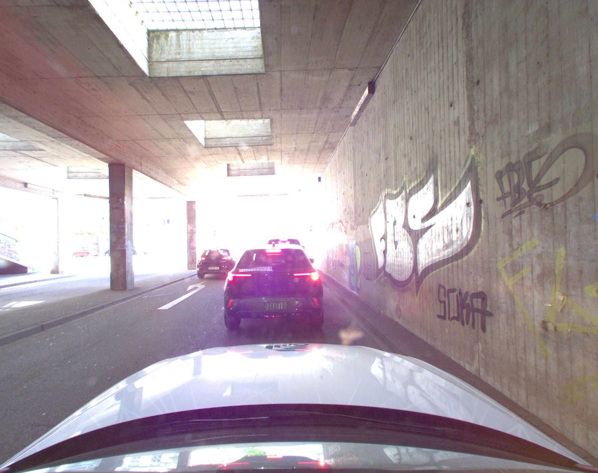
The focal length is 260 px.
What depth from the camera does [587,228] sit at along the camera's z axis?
191 centimetres

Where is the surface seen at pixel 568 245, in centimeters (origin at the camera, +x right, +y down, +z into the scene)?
(193, 7, 202)

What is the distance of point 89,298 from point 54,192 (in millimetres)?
12348

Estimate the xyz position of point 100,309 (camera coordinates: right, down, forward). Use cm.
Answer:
(-481, 174, 607)

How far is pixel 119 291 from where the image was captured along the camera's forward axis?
7822mm

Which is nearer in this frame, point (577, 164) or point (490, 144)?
point (577, 164)

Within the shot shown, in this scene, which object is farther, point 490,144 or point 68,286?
point 68,286

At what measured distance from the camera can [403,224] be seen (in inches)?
181

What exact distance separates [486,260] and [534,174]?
0.91 metres

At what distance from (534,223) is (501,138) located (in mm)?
865

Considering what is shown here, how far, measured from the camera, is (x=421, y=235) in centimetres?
400

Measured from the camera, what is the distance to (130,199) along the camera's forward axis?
856cm

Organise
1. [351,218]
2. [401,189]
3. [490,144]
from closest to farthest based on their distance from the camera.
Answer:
1. [490,144]
2. [401,189]
3. [351,218]

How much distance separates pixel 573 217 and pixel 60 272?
20697mm

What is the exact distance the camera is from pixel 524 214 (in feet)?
7.76

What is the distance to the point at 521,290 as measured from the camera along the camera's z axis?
7.85 ft

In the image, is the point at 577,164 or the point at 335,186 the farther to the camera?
the point at 335,186

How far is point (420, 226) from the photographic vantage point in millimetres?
4040

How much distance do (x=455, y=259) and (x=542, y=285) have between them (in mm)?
1043

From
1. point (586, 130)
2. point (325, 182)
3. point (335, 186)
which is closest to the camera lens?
point (586, 130)

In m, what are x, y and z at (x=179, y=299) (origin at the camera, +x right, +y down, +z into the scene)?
(-3.38, 1.74, 7.22)

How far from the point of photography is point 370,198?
20.5 feet

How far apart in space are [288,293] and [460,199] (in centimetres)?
276
